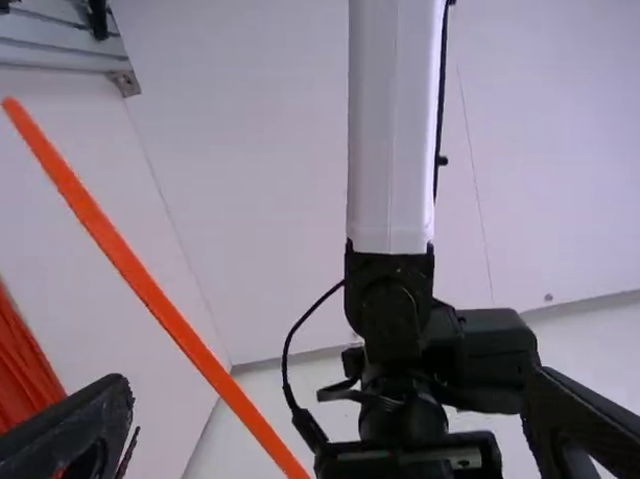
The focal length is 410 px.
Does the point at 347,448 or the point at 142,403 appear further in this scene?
the point at 142,403

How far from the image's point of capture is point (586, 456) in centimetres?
7.8

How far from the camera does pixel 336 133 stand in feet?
2.488

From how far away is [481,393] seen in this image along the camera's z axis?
27.6cm

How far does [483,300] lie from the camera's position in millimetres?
851

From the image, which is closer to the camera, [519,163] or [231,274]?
[519,163]

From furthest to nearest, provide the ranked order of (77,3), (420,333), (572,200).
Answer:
(572,200) → (77,3) → (420,333)

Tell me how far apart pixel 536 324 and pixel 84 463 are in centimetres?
92.2

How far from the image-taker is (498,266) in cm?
82.2

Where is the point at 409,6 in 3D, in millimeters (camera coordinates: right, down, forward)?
(48, -124, 218)

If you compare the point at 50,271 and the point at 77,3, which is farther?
the point at 77,3

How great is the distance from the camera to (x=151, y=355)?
0.680 m

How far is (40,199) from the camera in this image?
526 mm

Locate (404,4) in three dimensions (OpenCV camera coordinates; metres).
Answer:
(0.045, -0.125, 0.218)

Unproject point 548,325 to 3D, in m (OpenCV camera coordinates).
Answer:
(0.473, 0.177, 0.832)

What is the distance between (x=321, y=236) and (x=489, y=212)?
1.086 feet

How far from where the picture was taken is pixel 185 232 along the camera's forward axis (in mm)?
844

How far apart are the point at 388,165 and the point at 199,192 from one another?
2.085 feet

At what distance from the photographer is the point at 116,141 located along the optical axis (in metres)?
0.710

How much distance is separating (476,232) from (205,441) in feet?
2.169

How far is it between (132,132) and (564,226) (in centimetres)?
84.4

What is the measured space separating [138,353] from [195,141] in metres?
0.393

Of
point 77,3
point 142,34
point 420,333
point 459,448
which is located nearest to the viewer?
point 459,448
